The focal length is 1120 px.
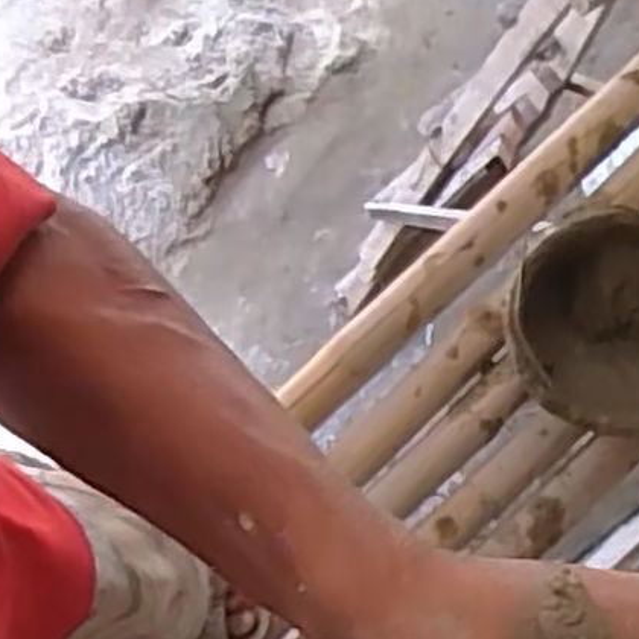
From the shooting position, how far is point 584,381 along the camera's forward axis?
1.38m

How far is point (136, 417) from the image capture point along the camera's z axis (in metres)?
0.33

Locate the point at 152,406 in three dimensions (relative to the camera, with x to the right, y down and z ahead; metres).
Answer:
(-0.048, 0.025, 0.323)

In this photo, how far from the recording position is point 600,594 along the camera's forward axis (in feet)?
0.89

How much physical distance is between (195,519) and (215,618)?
107.1cm

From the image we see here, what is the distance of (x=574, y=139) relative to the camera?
4.804ft

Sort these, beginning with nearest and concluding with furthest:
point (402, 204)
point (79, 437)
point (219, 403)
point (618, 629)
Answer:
point (618, 629) < point (219, 403) < point (79, 437) < point (402, 204)

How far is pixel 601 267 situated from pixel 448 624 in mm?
1124

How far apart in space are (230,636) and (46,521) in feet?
2.56

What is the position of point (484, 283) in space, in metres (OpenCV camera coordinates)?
(0.211, -0.045, 1.433)

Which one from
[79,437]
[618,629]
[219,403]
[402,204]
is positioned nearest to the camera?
[618,629]

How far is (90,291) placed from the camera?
0.36 metres

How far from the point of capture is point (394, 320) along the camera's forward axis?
4.824 feet

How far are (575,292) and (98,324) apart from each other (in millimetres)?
1079

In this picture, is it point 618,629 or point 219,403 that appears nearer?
point 618,629

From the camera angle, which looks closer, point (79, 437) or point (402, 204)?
point (79, 437)

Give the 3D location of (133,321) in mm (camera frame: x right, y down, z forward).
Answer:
(-59, 1, 351)

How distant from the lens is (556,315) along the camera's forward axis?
4.504ft

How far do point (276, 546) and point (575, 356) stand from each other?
1122mm

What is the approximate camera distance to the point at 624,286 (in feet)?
4.38

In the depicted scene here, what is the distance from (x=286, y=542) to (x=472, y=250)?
1.17 m

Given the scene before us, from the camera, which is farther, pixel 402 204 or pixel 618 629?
pixel 402 204

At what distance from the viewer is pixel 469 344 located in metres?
1.44
